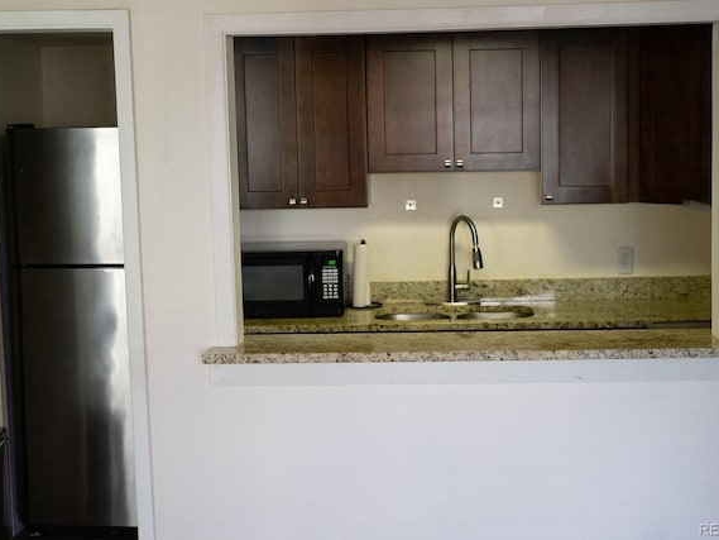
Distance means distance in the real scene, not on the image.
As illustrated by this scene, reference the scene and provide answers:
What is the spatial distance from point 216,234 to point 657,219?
2520mm

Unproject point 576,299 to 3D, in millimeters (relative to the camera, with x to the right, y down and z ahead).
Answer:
(1089, 146, 4637)

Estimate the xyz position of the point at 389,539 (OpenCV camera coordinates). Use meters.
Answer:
(0.10, 0.87, 2.99)

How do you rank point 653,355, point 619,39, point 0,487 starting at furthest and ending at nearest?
1. point 619,39
2. point 0,487
3. point 653,355

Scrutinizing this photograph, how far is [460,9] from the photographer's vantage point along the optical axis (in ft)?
9.52

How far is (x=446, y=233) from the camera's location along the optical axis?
4.71 meters

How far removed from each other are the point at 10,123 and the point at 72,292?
897mm

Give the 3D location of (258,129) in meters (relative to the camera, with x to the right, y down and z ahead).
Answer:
(-0.48, -0.67, 4.42)

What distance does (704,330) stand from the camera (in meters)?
3.14

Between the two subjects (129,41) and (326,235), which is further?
(326,235)

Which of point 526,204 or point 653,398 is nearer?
point 653,398

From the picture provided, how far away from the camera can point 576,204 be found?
4.44m

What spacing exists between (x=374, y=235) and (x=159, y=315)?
1.88m

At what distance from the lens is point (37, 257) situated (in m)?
4.17

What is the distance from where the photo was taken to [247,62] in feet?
14.4

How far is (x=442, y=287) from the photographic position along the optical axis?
4.71 meters

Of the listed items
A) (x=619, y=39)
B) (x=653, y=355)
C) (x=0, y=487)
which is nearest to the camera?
(x=653, y=355)

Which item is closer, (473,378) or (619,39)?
(473,378)

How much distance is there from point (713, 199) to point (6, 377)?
123 inches

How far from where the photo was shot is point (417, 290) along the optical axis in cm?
472

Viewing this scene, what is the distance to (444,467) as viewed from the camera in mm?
2964

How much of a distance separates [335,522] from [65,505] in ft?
5.85

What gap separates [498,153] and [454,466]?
184cm
